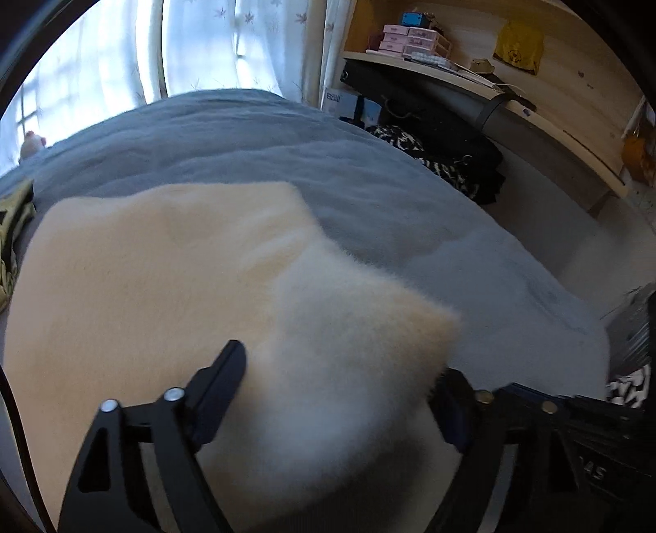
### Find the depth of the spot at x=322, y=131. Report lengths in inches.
The camera is 20.5 inches from the spot at x=322, y=131.

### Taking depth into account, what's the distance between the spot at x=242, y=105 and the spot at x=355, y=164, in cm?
Approximately 48.1 centimetres.

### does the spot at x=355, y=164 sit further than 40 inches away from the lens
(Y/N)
N

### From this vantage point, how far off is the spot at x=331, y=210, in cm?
I'd say 30.6 centimetres.

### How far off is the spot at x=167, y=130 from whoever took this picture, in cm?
Maybe 42.3 centimetres.

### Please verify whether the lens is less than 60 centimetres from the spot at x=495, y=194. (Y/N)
N

